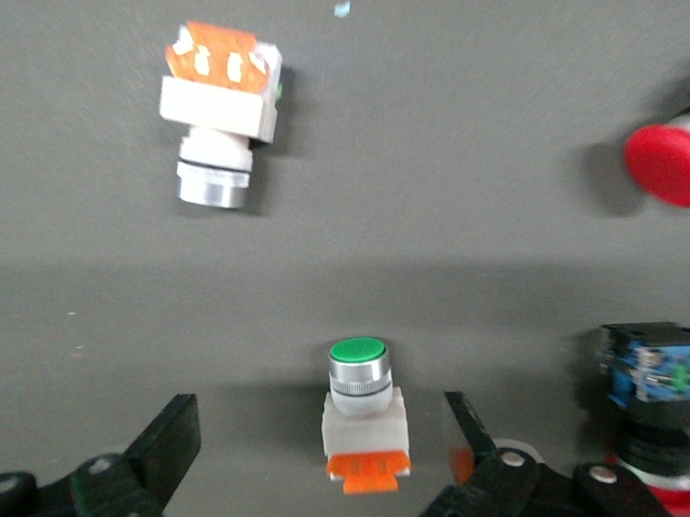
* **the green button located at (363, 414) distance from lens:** 177 mm
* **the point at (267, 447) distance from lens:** 210 mm
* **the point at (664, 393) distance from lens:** 170 mm
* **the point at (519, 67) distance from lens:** 172 mm
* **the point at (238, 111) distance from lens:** 152 mm
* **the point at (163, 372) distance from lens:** 203 mm
